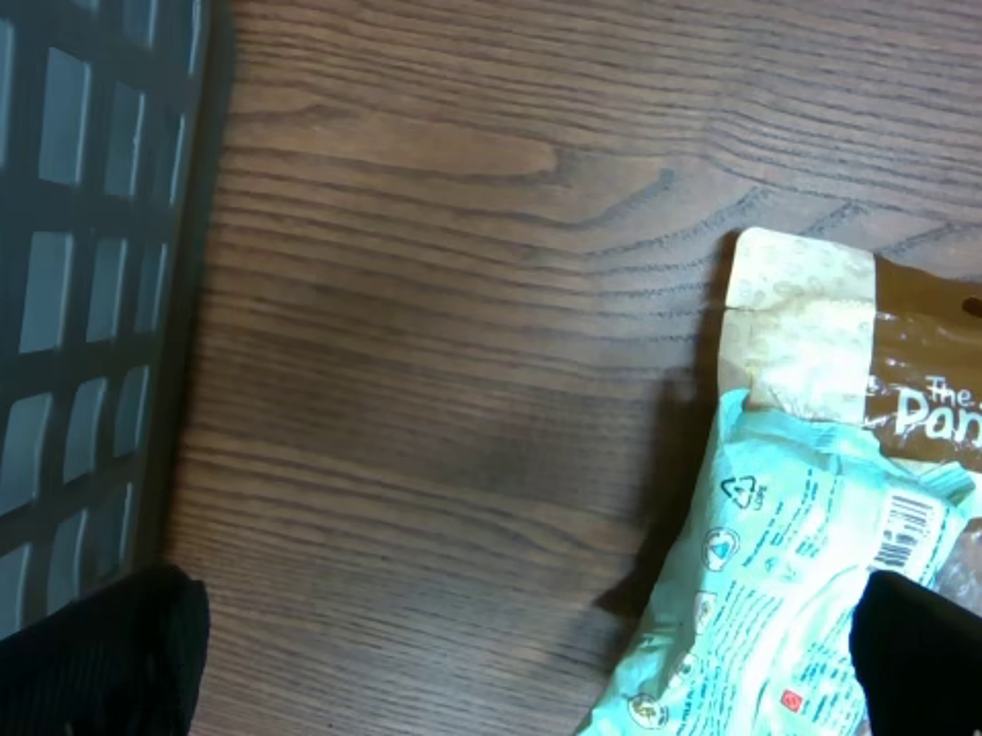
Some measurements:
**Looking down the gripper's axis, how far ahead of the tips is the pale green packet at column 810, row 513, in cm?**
I'd say 7.4 cm.

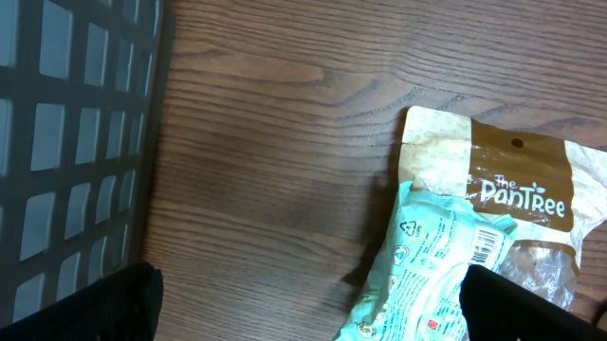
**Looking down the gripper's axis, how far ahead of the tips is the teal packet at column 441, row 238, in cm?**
I'd say 7.4 cm.

